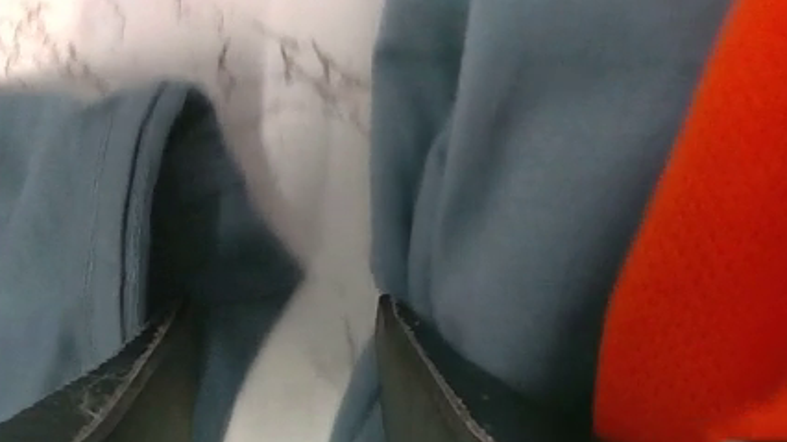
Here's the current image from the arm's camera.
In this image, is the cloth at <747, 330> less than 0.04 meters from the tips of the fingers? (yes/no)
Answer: no
